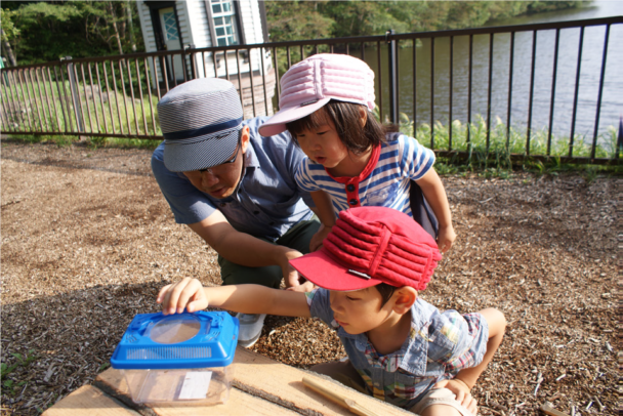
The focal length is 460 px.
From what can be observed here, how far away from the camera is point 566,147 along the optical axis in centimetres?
445

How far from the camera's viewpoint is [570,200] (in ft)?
11.5

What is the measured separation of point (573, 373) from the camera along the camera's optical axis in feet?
6.24

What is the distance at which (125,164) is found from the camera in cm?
573

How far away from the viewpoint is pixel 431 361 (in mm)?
1459

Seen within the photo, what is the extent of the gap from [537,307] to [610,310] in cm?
33

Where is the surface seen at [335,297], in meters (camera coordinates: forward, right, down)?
(1.37, 0.07, 0.27)

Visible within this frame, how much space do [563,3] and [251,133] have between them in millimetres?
45619

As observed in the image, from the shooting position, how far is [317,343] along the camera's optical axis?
2.25 metres

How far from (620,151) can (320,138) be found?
3353 mm

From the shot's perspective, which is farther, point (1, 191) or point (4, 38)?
point (4, 38)

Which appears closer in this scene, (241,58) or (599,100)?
(599,100)

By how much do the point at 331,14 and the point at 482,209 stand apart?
1247 inches

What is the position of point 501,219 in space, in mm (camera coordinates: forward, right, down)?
(3373, 1402, 87)

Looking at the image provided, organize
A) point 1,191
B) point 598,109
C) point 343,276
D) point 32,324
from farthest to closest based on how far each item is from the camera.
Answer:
1. point 1,191
2. point 598,109
3. point 32,324
4. point 343,276

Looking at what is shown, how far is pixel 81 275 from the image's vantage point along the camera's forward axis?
3152 millimetres

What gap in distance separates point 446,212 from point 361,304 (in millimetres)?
889

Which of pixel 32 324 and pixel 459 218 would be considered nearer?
pixel 32 324

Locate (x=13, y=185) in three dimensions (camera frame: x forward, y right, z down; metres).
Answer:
(5.28, -3.44, -0.25)

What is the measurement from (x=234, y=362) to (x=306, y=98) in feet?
3.24

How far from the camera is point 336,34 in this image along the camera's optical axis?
105ft

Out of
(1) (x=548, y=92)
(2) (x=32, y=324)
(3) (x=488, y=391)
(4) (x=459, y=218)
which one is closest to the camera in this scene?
(3) (x=488, y=391)

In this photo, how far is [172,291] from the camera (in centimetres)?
128
